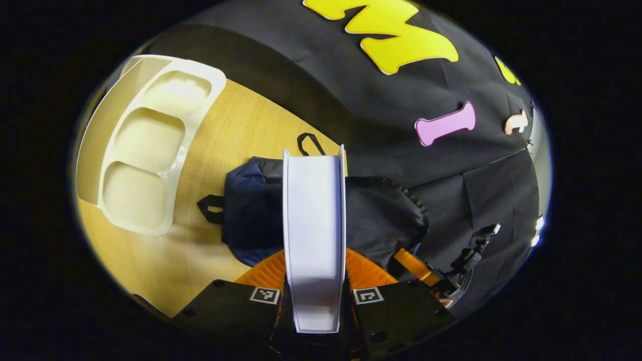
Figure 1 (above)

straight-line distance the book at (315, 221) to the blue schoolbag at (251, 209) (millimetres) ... 246
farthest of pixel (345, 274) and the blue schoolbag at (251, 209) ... blue schoolbag at (251, 209)
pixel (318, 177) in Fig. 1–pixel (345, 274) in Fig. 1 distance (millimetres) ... 79
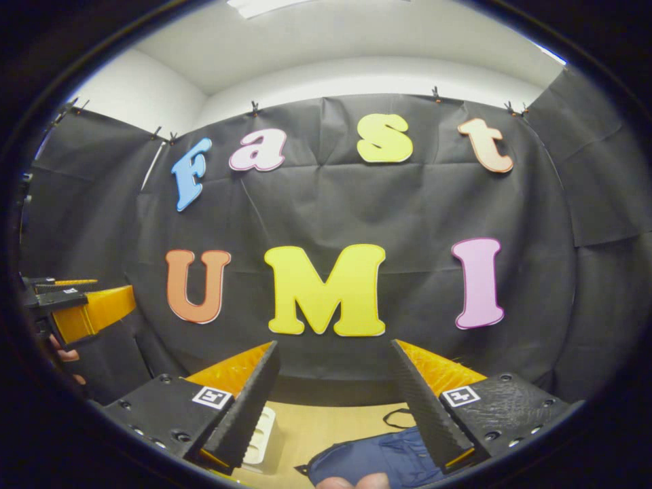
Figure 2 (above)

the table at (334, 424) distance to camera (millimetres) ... 500
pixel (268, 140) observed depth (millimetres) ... 766
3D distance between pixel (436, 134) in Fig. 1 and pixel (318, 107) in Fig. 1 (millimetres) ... 454
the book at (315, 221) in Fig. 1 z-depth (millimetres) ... 98
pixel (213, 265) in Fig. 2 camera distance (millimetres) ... 704
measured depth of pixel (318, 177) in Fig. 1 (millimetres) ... 104
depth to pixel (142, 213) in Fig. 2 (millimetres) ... 812
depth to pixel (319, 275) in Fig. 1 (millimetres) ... 91
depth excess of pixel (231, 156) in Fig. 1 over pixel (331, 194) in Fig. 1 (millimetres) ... 217
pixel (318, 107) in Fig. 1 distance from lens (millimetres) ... 466
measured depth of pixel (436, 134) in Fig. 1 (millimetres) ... 466
